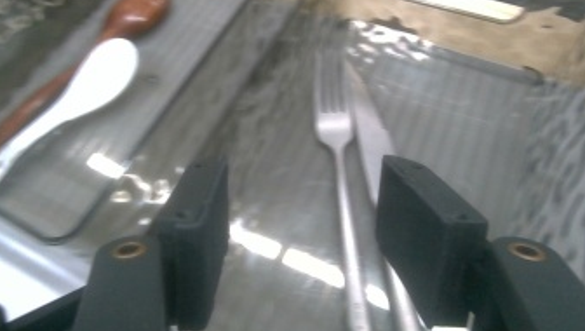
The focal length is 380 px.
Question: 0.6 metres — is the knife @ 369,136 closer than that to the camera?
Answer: yes

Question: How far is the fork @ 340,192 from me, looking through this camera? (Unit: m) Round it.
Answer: 0.23 metres

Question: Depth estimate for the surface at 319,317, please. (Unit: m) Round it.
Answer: 0.20 metres

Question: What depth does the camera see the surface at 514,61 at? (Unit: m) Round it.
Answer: 0.27 metres

